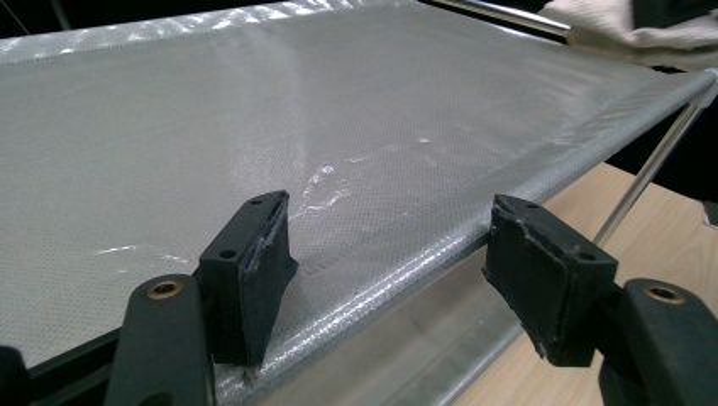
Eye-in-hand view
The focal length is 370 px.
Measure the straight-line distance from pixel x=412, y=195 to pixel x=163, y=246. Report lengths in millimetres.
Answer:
107 mm.
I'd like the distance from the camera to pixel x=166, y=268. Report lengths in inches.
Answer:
5.2 in.
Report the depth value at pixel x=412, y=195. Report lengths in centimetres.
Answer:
16.9 cm.
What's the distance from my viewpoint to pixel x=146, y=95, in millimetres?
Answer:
252 mm.
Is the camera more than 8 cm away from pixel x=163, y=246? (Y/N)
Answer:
Y.
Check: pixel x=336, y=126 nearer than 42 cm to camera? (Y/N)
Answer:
Y.
